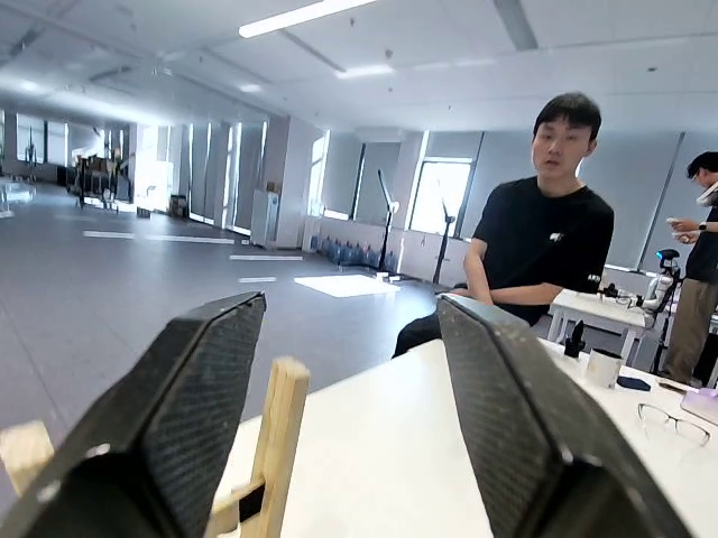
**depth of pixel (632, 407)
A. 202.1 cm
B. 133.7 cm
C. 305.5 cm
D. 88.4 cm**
D

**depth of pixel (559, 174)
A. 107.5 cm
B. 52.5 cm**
A

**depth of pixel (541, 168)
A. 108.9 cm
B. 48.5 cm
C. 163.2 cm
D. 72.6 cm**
A

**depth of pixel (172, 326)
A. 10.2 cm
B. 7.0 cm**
B

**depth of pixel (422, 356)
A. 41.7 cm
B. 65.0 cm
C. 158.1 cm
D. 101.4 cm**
D

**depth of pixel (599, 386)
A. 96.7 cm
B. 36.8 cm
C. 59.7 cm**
A

